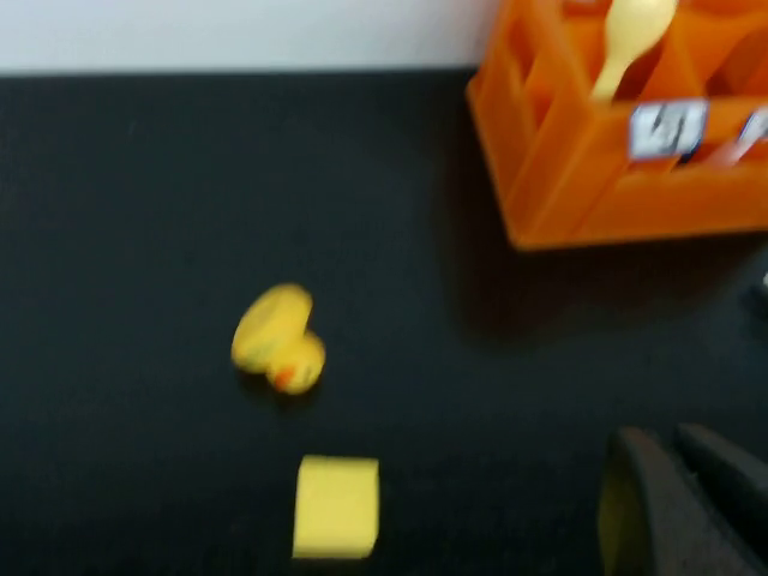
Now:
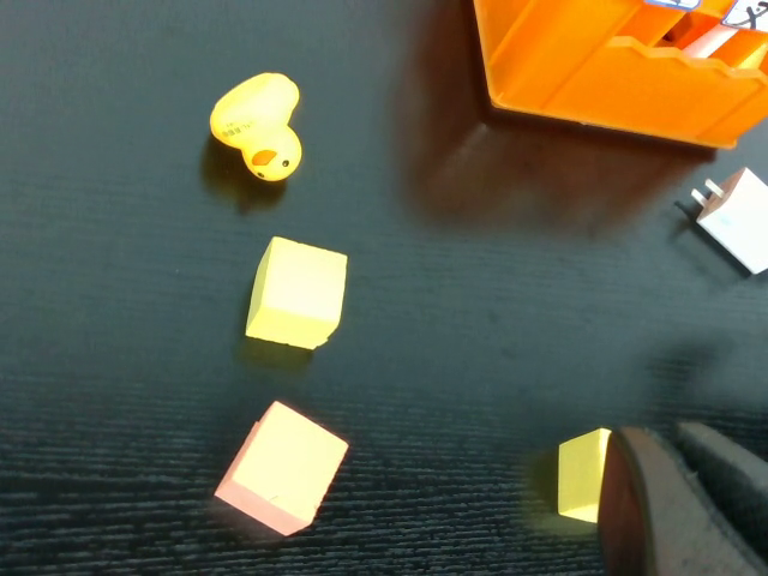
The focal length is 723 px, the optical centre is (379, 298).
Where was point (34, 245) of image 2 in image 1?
[88, 507]
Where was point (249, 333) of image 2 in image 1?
[292, 558]
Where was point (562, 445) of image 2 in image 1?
out of view
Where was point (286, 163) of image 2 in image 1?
[309, 372]
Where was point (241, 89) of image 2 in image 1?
[255, 315]
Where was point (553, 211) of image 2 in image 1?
[598, 348]
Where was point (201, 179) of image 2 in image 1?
[234, 401]
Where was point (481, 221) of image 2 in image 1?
[520, 377]
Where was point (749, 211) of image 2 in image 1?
out of view
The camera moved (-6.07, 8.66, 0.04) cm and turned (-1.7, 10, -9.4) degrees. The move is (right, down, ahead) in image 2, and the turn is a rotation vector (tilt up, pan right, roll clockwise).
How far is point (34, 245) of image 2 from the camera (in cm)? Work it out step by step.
Same point in image 1: (88, 507)
Lens distortion: small
Without the rotation = (88, 507) rotated by (1.7, -10, 9.4) degrees = (-101, 437)
Disparity in y = 437 - 245 = 192 px
Pixels from centre = 437 - 298 = 139 px
Depth = (focal length * move down - pixels from centre * move ahead) / disparity = (723 * 8.66 - 139 * 0.04) / 192 = (6261.18 - 5.56) / 192 = 6255.62 / 192 = 32.6 cm
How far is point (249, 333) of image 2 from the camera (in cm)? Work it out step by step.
Same point in image 1: (292, 558)
Lens distortion: small
Without the rotation = (292, 558) rotated by (1.7, -10, 9.4) degrees = (120, 516)
Disparity in y = 516 - 333 = 183 px
Pixels from centre = 516 - 298 = 218 px
Depth = (focal length * move down - pixels from centre * move ahead) / disparity = (723 * 8.66 - 218 * 0.04) / 183 = (6261.18 - 8.72) / 183 = 6252.46 / 183 = 34.2 cm
